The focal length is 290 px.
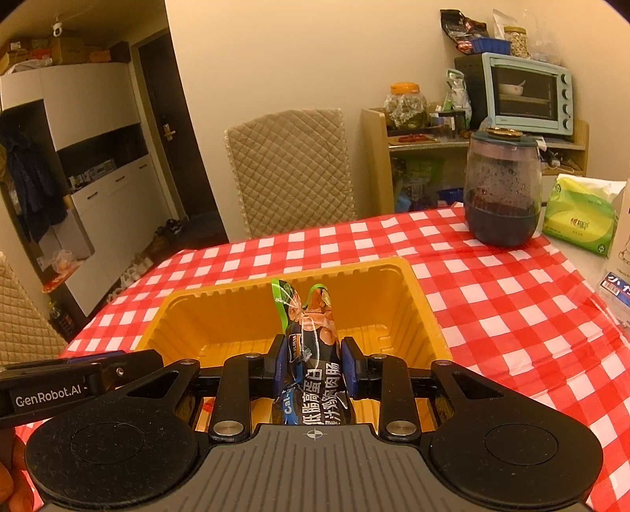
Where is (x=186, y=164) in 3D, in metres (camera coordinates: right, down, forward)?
(-1.371, -1.147, 2.791)

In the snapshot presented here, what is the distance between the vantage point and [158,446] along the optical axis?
4.6 centimetres

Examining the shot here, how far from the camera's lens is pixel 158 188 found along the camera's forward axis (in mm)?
2711

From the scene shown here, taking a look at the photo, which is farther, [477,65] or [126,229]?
[126,229]

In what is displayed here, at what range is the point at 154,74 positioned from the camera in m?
2.223

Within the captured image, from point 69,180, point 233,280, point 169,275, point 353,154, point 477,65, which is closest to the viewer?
point 233,280

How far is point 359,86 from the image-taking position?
103.9 centimetres

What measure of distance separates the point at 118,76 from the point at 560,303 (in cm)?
337.9

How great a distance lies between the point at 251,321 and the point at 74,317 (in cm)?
218.5

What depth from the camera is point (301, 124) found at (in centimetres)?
95.8

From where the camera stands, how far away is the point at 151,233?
2.555 meters

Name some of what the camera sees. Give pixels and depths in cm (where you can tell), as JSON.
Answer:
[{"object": "toaster oven", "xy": [528, 92], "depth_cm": 74.2}, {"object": "dark jar", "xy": [502, 189], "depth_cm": 33.0}, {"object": "quilted chair", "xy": [291, 173], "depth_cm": 103.6}, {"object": "dark sausage snack packet", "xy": [312, 378], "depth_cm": 12.3}, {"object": "green tissue pack", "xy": [579, 220]}]

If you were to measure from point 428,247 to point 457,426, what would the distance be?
0.392 metres

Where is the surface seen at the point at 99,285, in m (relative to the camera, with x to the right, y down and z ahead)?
(-1.659, 0.105, 1.832)

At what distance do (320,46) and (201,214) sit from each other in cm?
254.1

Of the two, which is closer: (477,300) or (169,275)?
(477,300)

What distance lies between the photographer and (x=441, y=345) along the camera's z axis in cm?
19.1

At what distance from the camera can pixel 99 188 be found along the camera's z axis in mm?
1847
